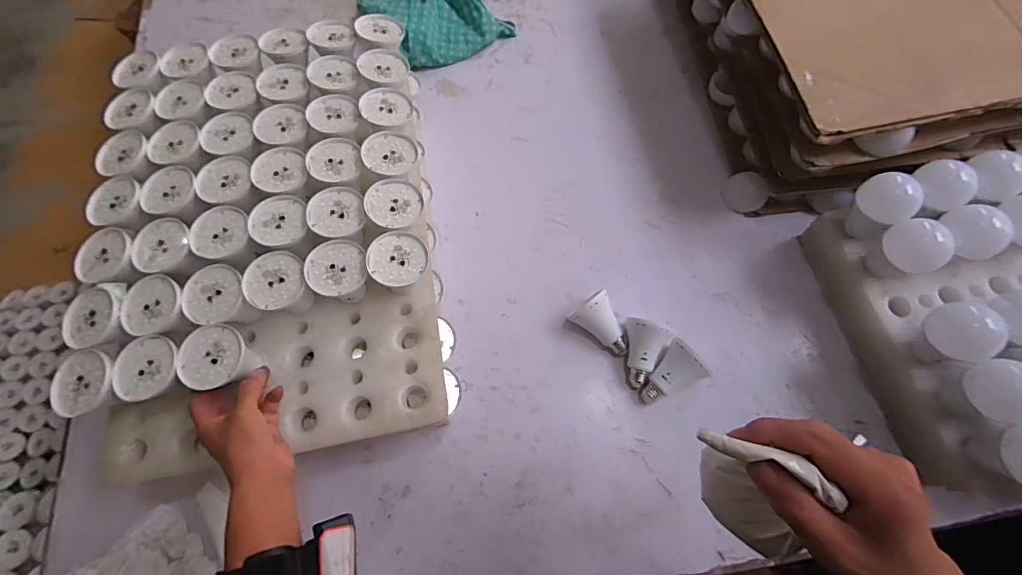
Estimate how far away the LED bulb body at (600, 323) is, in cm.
62.6
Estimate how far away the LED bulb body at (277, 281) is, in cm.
50.2
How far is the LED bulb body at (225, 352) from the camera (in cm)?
47.2
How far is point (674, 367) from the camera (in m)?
0.567
